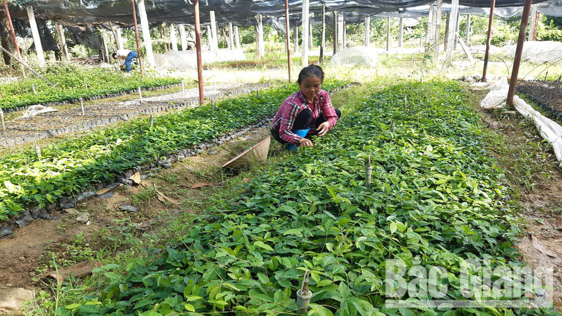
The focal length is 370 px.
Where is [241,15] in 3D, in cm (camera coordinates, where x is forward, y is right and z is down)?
(2008, -214, -782)

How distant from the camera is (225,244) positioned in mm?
2025

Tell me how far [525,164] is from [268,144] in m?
3.07

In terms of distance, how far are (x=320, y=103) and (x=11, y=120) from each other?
681cm

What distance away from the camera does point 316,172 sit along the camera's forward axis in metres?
3.03

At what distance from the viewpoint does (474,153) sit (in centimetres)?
390

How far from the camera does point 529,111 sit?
20.6ft

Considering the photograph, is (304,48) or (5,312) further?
(304,48)

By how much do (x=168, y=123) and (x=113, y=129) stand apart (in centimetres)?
85

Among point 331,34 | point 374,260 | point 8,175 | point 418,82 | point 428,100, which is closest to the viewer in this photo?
point 374,260

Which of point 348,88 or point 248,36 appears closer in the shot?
point 348,88

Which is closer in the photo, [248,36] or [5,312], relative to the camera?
[5,312]

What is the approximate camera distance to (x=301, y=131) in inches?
187

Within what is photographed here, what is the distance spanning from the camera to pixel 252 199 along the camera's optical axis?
8.88 feet

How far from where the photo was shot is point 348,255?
6.13 feet

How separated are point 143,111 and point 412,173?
6.86 metres

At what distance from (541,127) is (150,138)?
571 centimetres

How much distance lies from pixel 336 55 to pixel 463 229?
53.8 ft

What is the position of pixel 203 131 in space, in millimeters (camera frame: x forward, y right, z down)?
(5930, -1250, -436)

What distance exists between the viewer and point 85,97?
1010 cm

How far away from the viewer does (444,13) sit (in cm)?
2611

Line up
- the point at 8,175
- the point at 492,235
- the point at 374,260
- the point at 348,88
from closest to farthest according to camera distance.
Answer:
the point at 374,260
the point at 492,235
the point at 8,175
the point at 348,88

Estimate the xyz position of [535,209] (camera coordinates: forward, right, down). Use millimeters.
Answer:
(3191, 2214, 450)
